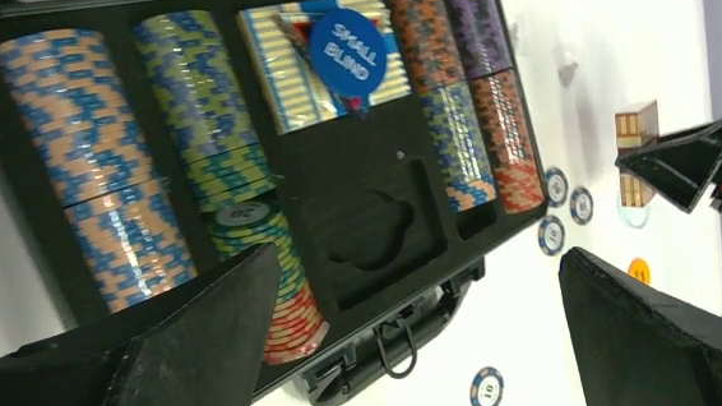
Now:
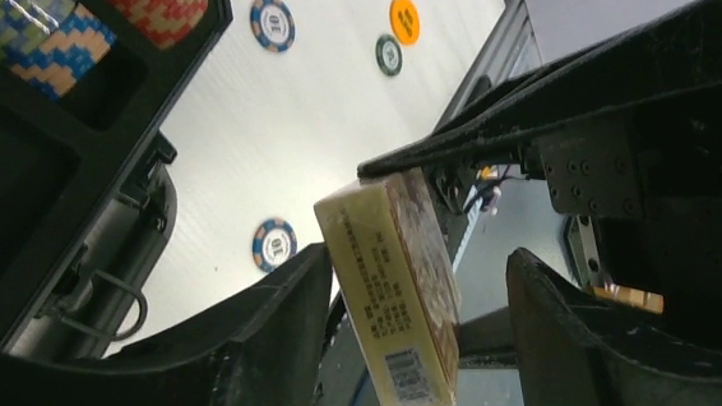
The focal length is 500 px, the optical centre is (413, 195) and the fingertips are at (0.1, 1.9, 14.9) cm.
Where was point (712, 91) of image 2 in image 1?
out of view
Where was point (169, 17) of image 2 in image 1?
[523, 197]
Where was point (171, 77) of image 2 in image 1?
[504, 230]
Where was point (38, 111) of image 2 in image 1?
[445, 214]
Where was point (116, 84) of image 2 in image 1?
[475, 220]
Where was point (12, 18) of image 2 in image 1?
[467, 164]
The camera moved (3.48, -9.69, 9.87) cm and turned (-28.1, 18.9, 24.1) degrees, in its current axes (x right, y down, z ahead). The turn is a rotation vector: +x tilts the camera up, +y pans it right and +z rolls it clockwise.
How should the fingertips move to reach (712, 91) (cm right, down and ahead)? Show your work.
In image 1: out of view, so can't triangulate
Depth by eye ≈ 15.0 cm
Right of the camera ≈ 9.1 cm
Down from the camera ≈ -3.2 cm
From the fingertips = (right, down, depth) - fingertips = (9.1, -3.2, 15.0) - (0.1, 1.9, 14.9) = (9.0, -5.1, 0.1) cm
Between the fingers? no
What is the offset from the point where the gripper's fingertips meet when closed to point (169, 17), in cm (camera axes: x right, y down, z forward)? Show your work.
In image 1: (523, 197)
Lens distortion: small
Without the rotation = (523, 197) rotated by (28.1, -18.9, -24.1) degrees = (294, -78)
Disparity in x = 294 - 169 = 125 px
Pixels from centre = 294 - 413 = -119 px
Depth = (focal length × move right - pixels from centre × move ahead) / disparity = (500 × 3.48 - (-119) × 9.87) / 125 = (1740 - (-1174.53)) / 125 = 2914.53 / 125 = 23.3 cm
Right of the camera ≈ -11.5 cm
Down from the camera ≈ -8.4 cm
From the fingertips = (right, down, depth) - fingertips = (-11.5, -8.4, 23.3) - (0.1, 1.9, 14.9) = (-11.6, -10.3, 8.4) cm
Between the fingers? no
